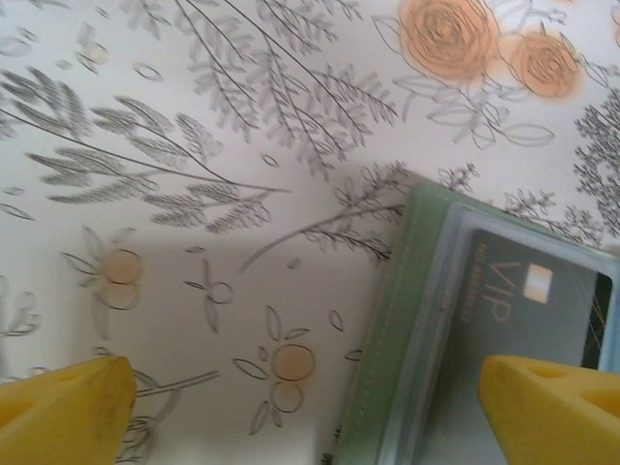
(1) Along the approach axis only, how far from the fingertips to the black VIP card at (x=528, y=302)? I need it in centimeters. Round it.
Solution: About 3 centimeters.
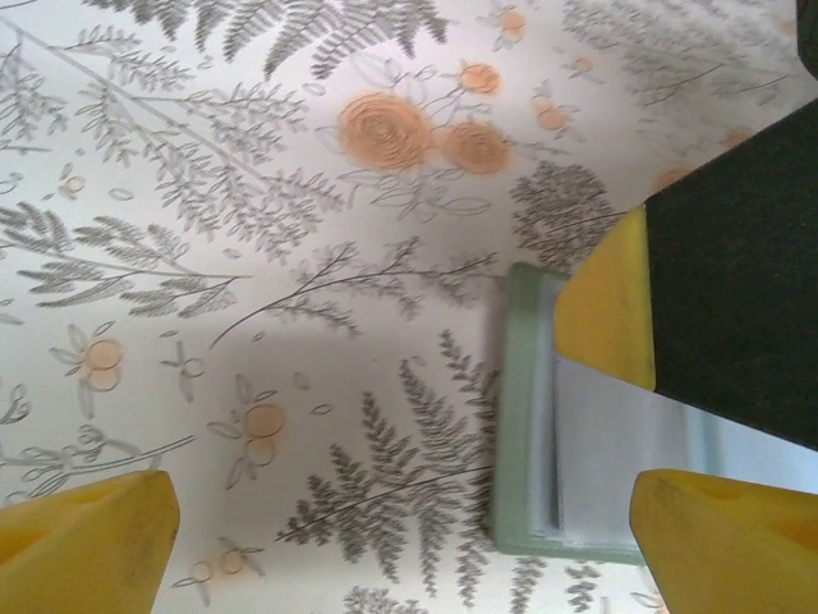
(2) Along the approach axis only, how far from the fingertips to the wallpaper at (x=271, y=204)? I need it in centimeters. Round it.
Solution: About 12 centimeters.
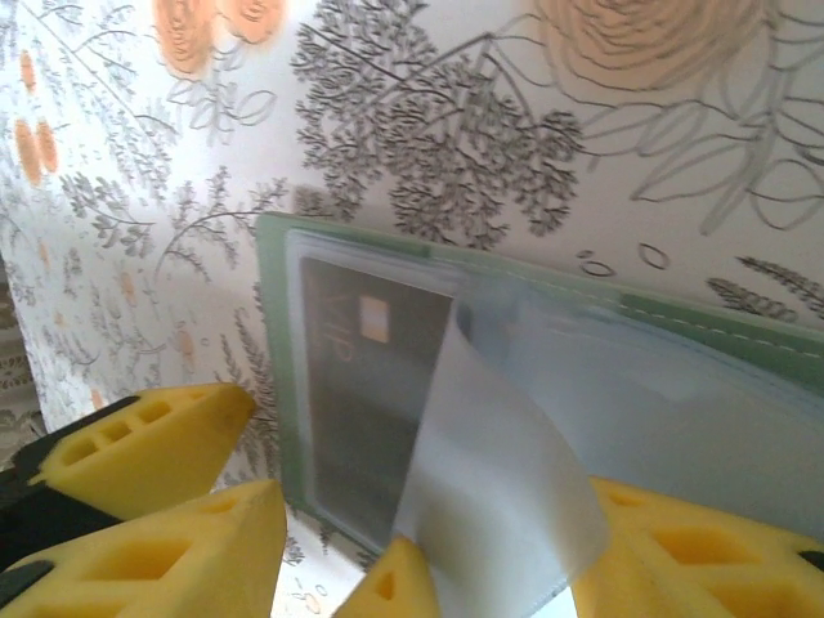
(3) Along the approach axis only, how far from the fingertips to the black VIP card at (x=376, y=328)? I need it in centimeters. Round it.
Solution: About 4 centimeters.
